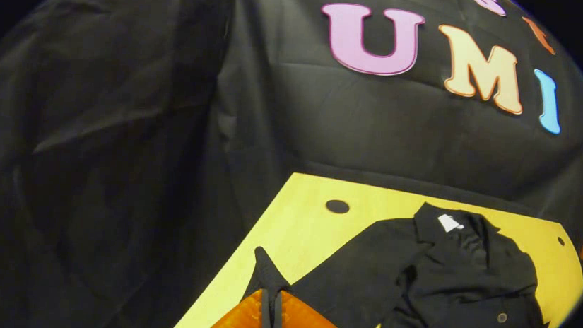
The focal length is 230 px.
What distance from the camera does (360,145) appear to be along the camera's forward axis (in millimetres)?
710

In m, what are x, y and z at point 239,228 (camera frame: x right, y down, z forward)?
(-0.209, 0.292, 0.843)

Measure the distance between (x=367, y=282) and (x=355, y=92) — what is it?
1.936 feet

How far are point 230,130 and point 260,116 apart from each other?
11.5 cm

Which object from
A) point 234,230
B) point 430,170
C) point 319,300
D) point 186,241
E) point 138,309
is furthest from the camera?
point 234,230

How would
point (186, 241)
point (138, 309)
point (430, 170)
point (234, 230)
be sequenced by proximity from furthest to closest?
point (234, 230) > point (430, 170) > point (186, 241) > point (138, 309)

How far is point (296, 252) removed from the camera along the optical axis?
0.313 metres

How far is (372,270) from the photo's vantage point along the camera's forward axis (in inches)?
10.67

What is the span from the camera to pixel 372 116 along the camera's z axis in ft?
2.163

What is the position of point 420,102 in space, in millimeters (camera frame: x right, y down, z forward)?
(398, -226, 588)

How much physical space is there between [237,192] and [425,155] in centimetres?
69.5

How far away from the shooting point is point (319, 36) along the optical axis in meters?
0.604

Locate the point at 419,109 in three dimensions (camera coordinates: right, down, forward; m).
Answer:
(0.395, -0.204, 0.597)

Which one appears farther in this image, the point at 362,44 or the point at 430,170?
the point at 430,170

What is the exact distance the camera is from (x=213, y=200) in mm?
718

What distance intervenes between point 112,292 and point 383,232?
1.726 feet

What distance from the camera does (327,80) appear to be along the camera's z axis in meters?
0.655

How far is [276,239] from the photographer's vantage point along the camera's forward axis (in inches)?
13.41

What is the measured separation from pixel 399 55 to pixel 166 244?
87.8cm

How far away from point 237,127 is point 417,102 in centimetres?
59.7

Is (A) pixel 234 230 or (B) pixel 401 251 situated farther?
(A) pixel 234 230

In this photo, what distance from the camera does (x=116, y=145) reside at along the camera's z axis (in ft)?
1.036

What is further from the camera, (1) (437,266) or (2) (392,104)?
(2) (392,104)
